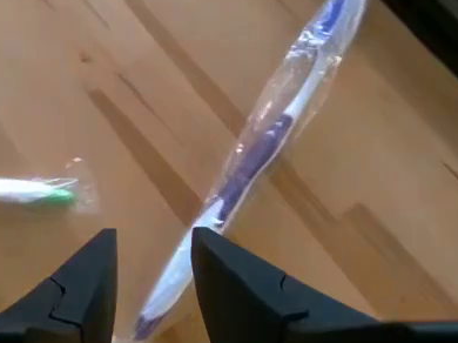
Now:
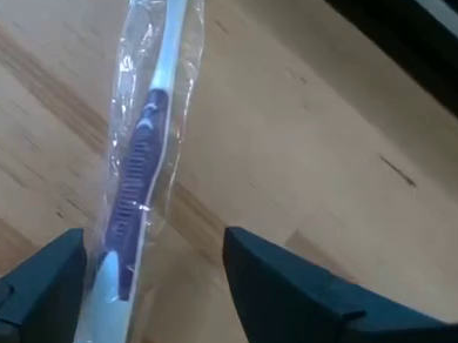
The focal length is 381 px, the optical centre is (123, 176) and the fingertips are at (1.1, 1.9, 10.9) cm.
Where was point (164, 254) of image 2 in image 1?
[269, 206]
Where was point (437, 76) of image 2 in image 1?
out of view
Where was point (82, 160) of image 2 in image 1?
[221, 135]
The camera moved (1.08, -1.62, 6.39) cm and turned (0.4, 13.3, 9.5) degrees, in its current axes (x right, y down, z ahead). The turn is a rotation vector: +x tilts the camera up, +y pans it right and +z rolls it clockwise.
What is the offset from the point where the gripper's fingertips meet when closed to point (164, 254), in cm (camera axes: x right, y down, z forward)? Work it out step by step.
Match in image 1: (269, 206)
Lens distortion: small
With the camera's turn undone = (269, 206) rotated by (-0.4, -13.3, -9.5) degrees = (178, 191)
Disparity in y = 191 - 254 = -63 px
Pixels from centre = 191 - 176 = 15 px
Depth = (focal length × move down - pixels from centre × move ahead) / disparity = (381 × (-1.62) - 15 × 6.39) / (-63) = (-617.22 - 95.85) / (-63) = -713.07 / (-63) = 11.3 cm
Right of the camera = (x - centre x) × depth / focal length = (164 - 123) × 11.3 / 381 = 1.2 cm
Down from the camera = (y - centre y) × depth / focal length = (254 - 176) × 11.3 / 381 = 2.3 cm
Offset = (right, down, depth) - fingertips = (1.2, 2.3, 11.3) - (1.1, 1.9, 10.9) = (0.1, 0.4, 0.4) cm
Between the fingers? yes
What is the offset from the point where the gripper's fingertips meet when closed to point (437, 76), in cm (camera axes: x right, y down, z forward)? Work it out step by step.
Match in image 1: out of view, so can't triangulate
Depth by eye ≈ 12.1 cm
Right of the camera = (x - centre x) × depth / focal length = (437 - 123) × 12.1 / 381 = 10.0 cm
Down from the camera = (y - centre y) × depth / focal length = (76 - 176) × 12.1 / 381 = -3.2 cm
Offset = (right, down, depth) - fingertips = (10.0, -3.2, 12.1) - (1.1, 1.9, 10.9) = (8.9, -5.1, 1.2) cm
Between the fingers? no
